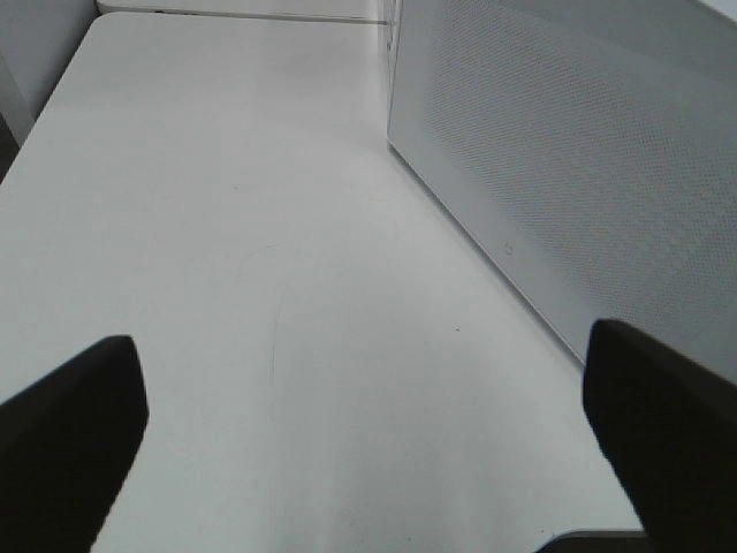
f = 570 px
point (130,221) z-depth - 47.3 cm
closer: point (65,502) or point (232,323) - point (65,502)
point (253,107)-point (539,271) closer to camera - point (539,271)
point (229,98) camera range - 58.8 cm
